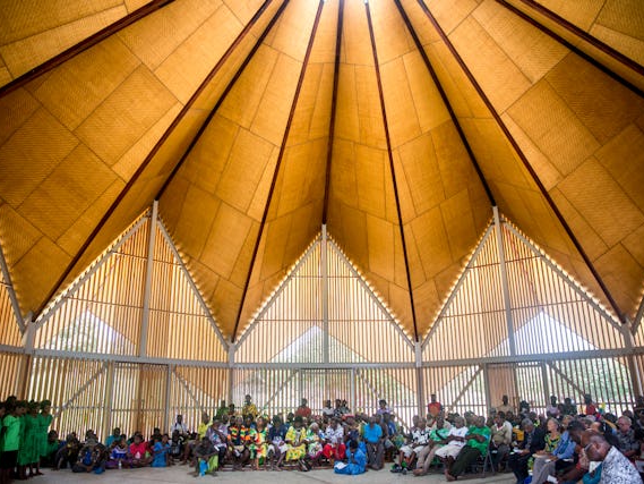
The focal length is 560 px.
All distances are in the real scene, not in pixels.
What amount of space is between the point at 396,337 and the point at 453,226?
4.49 m

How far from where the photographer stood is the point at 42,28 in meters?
10.2

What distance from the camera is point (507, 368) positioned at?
1817 centimetres

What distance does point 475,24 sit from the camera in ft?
43.4

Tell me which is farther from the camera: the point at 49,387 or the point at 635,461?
the point at 49,387

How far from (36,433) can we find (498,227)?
14862 mm

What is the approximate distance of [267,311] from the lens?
2047 centimetres

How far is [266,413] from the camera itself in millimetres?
19395

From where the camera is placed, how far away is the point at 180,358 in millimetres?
18463

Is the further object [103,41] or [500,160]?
[500,160]

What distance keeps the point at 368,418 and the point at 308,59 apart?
967 cm

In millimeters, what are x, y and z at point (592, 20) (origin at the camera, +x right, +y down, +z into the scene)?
(5291, -4319, 11120)

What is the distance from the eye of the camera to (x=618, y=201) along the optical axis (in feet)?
48.8

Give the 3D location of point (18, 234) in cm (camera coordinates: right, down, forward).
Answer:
(-750, -20, 1384)

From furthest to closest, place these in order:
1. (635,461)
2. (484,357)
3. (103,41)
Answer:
(484,357) → (103,41) → (635,461)

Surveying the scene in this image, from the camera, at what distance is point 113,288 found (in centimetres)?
1720

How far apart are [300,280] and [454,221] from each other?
5942 mm

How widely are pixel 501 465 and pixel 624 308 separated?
21.5ft

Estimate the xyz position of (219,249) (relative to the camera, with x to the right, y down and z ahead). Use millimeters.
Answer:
(-3470, 267, 18950)

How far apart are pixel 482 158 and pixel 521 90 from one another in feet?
11.2

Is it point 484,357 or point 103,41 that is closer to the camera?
point 103,41

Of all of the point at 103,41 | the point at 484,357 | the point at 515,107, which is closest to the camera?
the point at 103,41

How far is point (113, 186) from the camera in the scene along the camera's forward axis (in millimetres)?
14972
